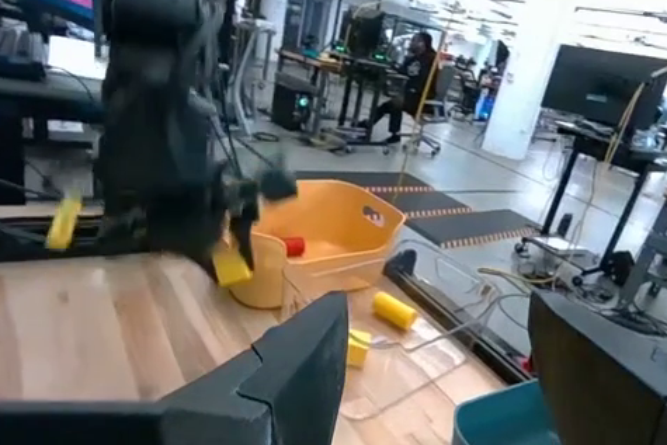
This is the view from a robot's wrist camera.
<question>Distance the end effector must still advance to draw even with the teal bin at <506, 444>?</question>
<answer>Around 27.7 centimetres forward.</answer>
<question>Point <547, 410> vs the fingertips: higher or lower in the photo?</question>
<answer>In the photo, point <547, 410> appears lower than the fingertips.</answer>
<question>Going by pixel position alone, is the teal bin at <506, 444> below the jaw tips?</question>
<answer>Yes.</answer>
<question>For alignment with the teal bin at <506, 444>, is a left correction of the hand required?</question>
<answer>no</answer>
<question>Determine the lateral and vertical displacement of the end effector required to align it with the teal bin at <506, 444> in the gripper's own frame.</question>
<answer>Move 10.9 centimetres right and 32.5 centimetres down.</answer>
